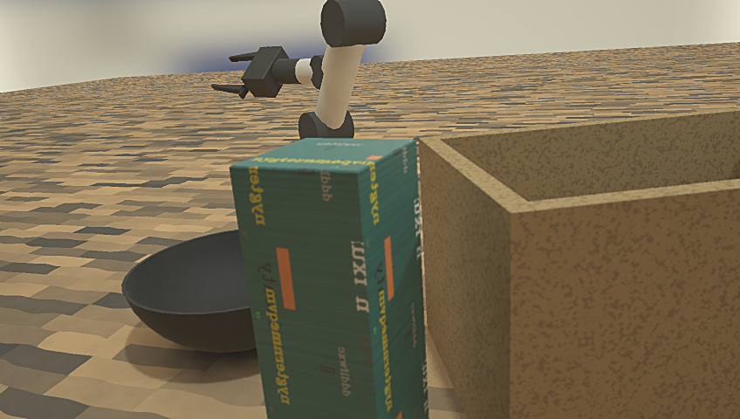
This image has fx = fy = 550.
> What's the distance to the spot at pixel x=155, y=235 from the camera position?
31.0 inches
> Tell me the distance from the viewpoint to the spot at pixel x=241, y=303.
21.7 inches
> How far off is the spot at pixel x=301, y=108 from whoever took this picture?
82.6 inches
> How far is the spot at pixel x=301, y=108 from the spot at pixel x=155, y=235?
54.3 inches
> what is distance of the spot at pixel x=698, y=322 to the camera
10.9 inches
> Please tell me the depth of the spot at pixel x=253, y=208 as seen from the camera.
10.2 inches
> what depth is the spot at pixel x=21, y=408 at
16.4 inches
